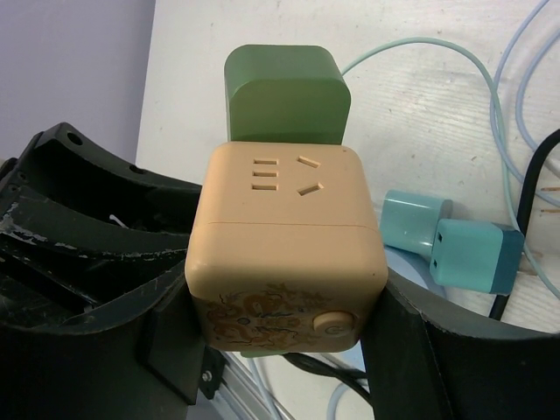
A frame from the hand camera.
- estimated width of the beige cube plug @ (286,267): 2 inches.
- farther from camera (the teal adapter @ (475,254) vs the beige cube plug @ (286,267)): The teal adapter.
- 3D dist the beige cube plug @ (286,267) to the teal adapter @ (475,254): 7 inches.
